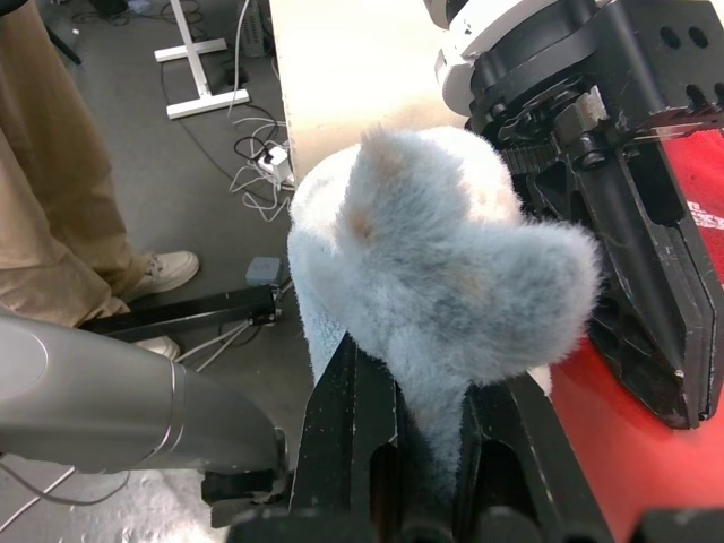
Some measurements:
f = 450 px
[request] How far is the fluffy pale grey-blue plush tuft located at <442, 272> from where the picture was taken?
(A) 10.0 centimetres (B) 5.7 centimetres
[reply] (B)
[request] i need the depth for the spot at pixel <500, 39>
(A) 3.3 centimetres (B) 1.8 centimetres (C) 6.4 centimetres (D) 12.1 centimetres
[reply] (D)
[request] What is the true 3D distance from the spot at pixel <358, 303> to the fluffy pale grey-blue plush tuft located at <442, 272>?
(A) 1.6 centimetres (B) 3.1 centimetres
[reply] (A)
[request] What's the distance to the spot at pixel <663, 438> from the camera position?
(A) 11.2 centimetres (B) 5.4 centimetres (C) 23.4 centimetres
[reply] (A)
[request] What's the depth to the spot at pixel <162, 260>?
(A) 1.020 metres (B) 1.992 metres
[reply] (A)
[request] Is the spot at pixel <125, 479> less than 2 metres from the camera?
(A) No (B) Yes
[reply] (B)
